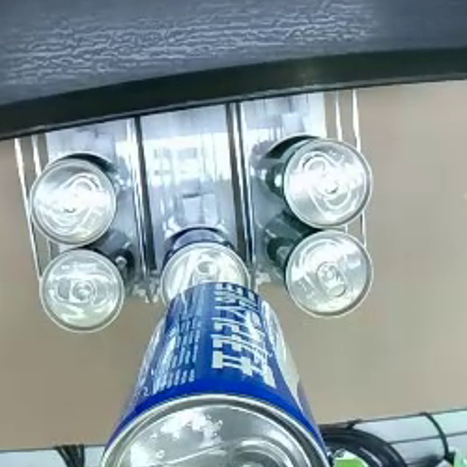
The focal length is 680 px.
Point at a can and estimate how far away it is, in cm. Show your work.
Location: (75, 200)
Edges: (73, 155), (73, 245)
Apparent size = 245 - 155 = 90 px
Physical size ≈ 5.3 cm
Distance from the camera = focal length × physical size / apparent size = 680 × 5.3 / 90 = 40.0 cm
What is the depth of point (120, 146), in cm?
49.7
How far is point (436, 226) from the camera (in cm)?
51.5
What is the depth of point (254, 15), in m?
0.319
